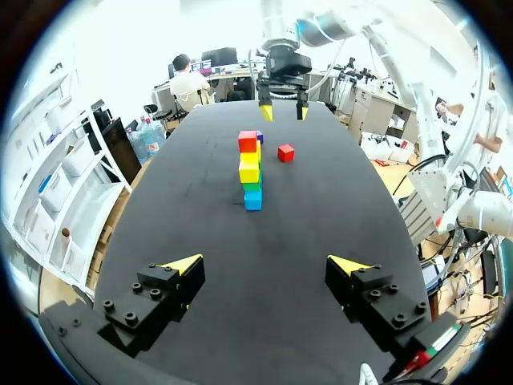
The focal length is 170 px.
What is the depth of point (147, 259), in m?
0.25
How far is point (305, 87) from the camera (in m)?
0.35
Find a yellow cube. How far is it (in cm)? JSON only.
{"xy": [248, 168], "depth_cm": 27.3}
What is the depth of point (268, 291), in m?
0.23
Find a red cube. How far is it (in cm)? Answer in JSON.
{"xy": [248, 139], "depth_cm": 28.0}
